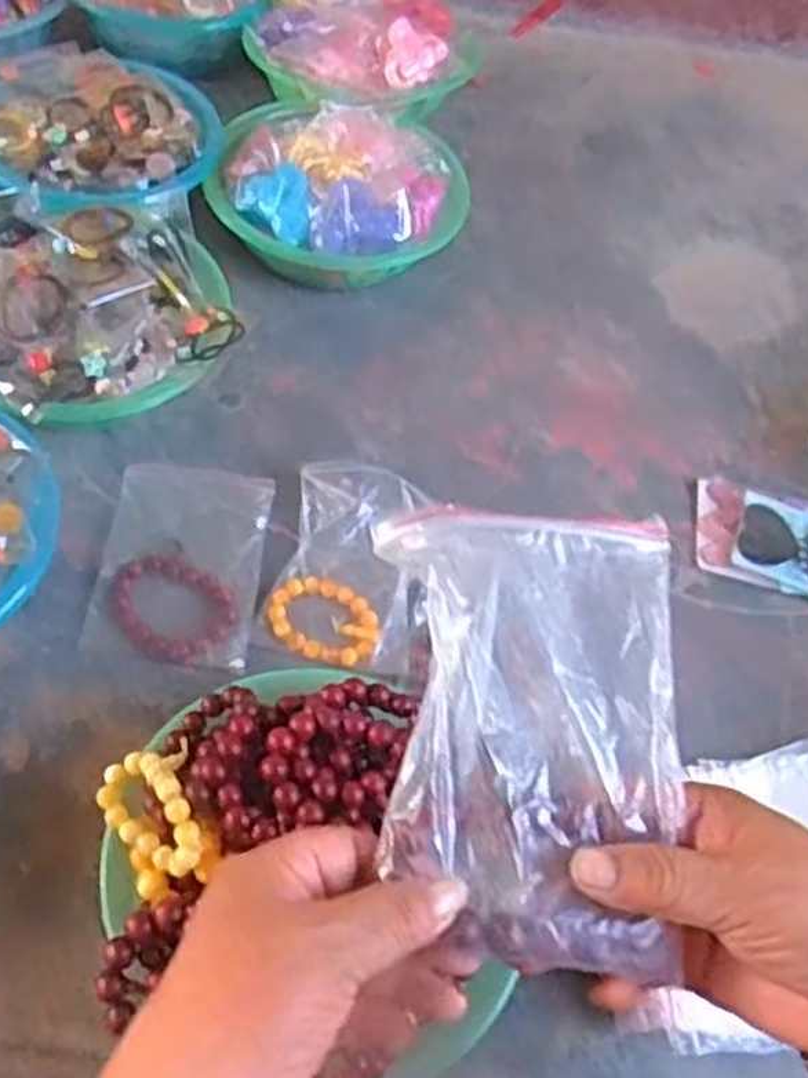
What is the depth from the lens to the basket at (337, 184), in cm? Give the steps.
Opposite edges: (203, 192), (471, 192)
Actual size across the view ≈ 24.7 cm
Size in the image = 471 - 203 = 268 px
Focal length ≈ 1030 px
Distance = focal length × actual size / size in the image = 1030 × 24.7 / 268 = 94.9 cm
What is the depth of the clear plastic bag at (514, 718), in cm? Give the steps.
Opposite edges: (529, 517), (535, 967)
Actual size across the view ≈ 15.8 cm
Size in the image = √((535 - 529)² + (967 - 517)²) = 450 px
Distance = focal length × actual size / size in the image = 1030 × 15.8 / 450 = 36.2 cm
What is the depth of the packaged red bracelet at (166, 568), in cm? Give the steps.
Opposite edges: (197, 467), (163, 663)
Actual size across the view ≈ 14.8 cm
Size in the image = √((197 - 163)² + (663 - 467)²) = 199 px
Distance = focal length × actual size / size in the image = 1030 × 14.8 / 199 = 76.6 cm
